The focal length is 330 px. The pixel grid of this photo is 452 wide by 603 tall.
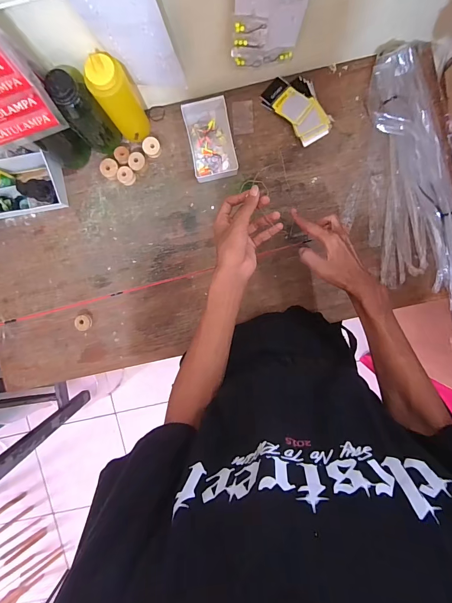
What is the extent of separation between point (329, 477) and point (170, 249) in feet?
1.69

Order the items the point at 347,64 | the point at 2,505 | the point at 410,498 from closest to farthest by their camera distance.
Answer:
the point at 410,498 → the point at 347,64 → the point at 2,505

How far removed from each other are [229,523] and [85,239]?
1.922 ft

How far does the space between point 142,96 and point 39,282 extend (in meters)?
0.42

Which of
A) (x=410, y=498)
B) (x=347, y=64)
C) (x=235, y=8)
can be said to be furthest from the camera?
(x=347, y=64)

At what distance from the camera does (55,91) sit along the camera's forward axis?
0.47 m

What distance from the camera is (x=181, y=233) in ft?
2.21

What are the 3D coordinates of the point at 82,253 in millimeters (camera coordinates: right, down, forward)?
(-293, -99, 670)

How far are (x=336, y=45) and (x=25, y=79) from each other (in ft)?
1.70

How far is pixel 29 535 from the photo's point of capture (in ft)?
4.72

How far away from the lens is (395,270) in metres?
0.65

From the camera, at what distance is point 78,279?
2.208 ft

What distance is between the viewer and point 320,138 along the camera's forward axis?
0.63 meters

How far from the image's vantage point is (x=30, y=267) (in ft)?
2.22

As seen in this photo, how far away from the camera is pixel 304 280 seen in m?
0.67

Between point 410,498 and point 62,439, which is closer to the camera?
point 410,498

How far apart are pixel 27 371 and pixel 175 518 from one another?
0.57m

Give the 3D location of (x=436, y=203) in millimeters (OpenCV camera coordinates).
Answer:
(397, -185, 619)

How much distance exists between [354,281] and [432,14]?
48.3 centimetres

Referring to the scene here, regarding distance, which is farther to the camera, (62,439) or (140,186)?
(62,439)

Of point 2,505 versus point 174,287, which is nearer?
point 174,287

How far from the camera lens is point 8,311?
686mm

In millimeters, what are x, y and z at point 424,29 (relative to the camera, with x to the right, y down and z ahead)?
(351, -481, 581)
